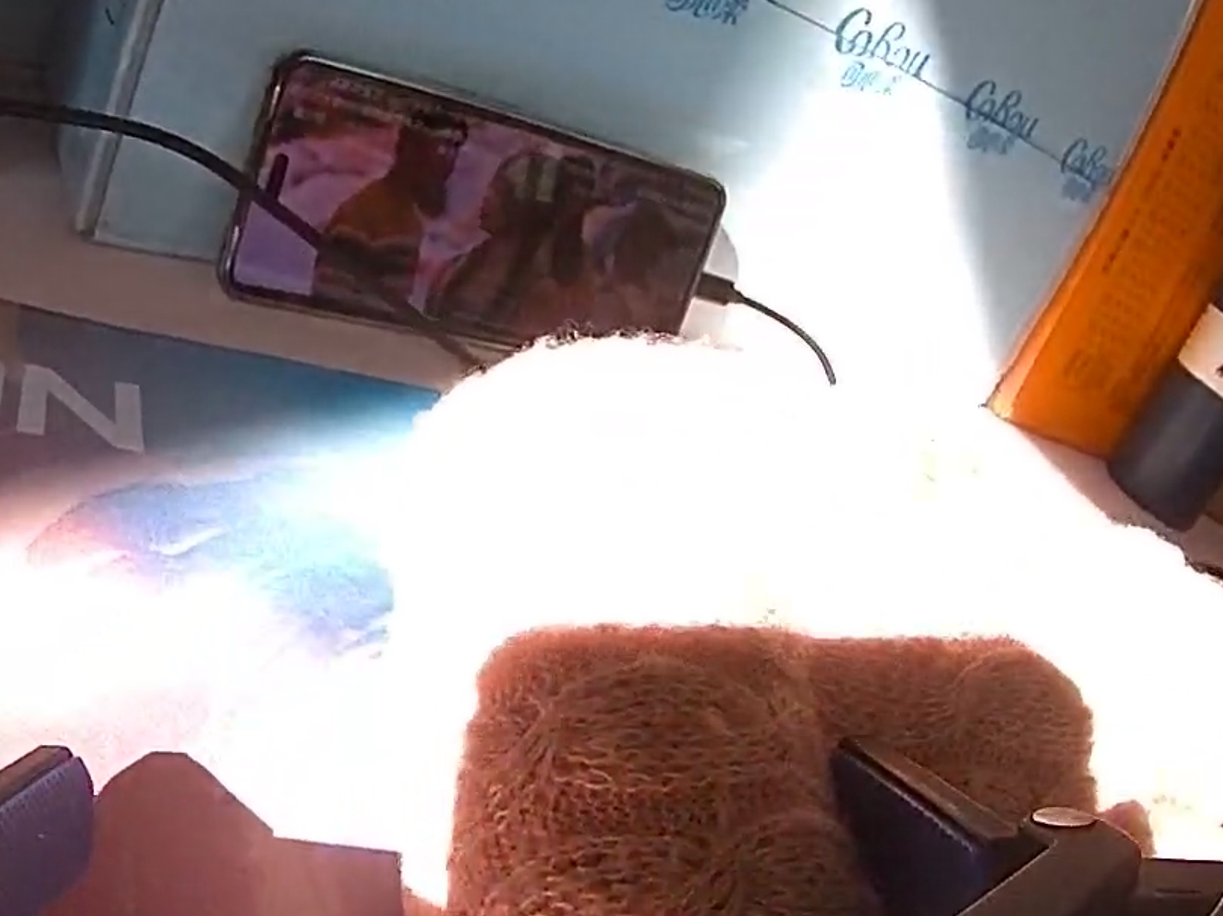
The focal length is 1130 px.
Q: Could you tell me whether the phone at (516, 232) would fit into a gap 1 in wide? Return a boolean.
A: False
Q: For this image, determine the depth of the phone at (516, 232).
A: Approx. 34.6 cm
